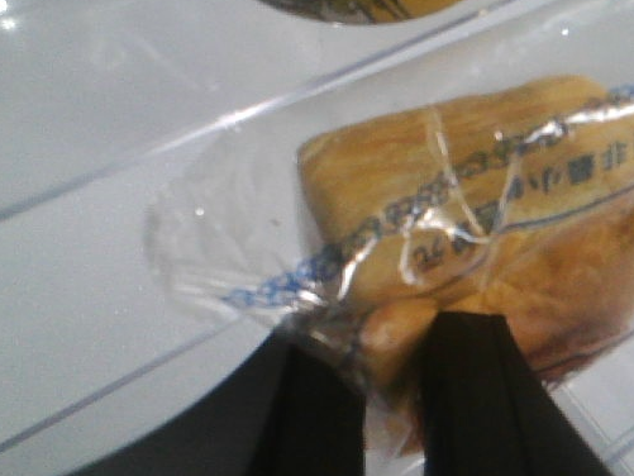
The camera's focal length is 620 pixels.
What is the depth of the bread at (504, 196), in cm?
14.6
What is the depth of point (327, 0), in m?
0.111
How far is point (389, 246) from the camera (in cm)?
11.7
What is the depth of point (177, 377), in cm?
27.0
